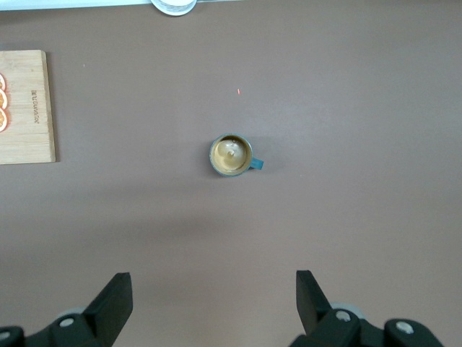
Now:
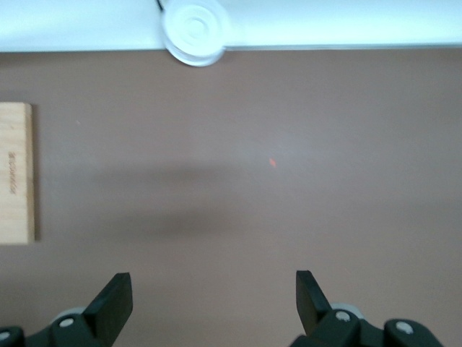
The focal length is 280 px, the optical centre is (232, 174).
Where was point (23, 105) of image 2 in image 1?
[39, 51]
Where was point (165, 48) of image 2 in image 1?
[151, 2]
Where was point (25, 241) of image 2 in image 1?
[49, 159]
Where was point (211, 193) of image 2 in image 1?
[192, 117]
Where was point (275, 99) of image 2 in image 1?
[239, 41]
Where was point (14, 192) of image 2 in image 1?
[38, 122]
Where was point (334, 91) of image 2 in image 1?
[286, 32]
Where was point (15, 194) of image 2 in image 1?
[39, 123]
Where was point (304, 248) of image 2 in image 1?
[266, 158]
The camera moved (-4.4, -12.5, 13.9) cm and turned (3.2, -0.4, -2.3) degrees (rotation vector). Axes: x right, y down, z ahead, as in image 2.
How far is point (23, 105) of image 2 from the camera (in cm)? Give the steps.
Match in image 1: (39, 51)
Lens distortion: small
Corrected for the turn = (39, 51) rotated by (-3.2, 0.4, 2.3) degrees = (51, 62)
Parallax in y = 62 - 105 = -43 px
Pixels from centre = 62 - 174 = -112 px
Depth = (focal length × move down - pixels from centre × move ahead) / parallax = (280 × (-12.5) - (-112) × 13.9) / (-43) = (-3500 - (-1556.8)) / (-43) = -1943.2 / (-43) = 45.2 cm
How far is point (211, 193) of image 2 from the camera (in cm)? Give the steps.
Match in image 1: (192, 117)
Lens distortion: small
Corrected for the turn = (192, 117) rotated by (-3.2, 0.4, 2.3) degrees = (196, 132)
Parallax in y = 132 - 193 = -61 px
Pixels from centre = 132 - 174 = -42 px
Depth = (focal length × move down - pixels from centre × move ahead) / parallax = (280 × (-12.5) - (-42) × 13.9) / (-61) = (-3500 - (-583.8)) / (-61) = -2916.2 / (-61) = 47.8 cm
